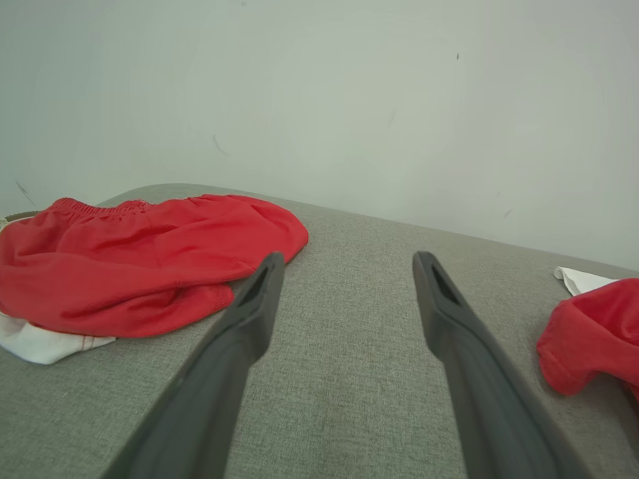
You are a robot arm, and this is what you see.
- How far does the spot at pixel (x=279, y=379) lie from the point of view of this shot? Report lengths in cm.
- It's about 20.1 centimetres away.
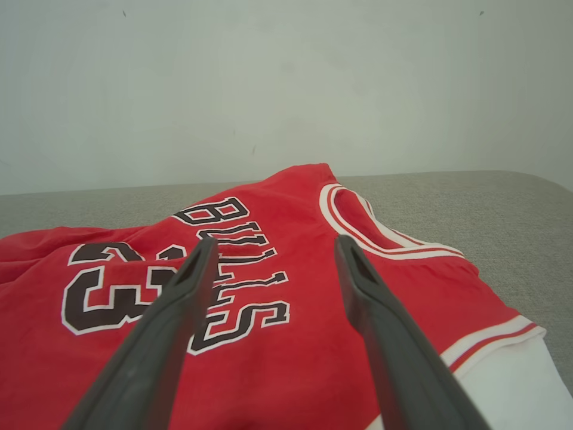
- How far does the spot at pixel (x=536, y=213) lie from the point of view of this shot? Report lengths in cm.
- It's about 29.7 centimetres away.
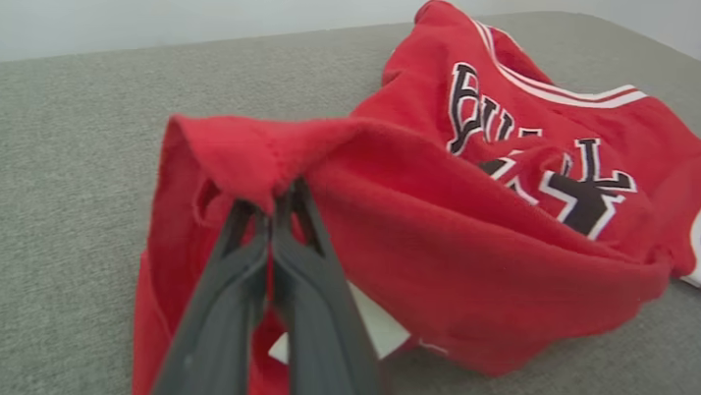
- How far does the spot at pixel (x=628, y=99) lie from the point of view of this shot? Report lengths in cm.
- It's about 35.7 centimetres away.
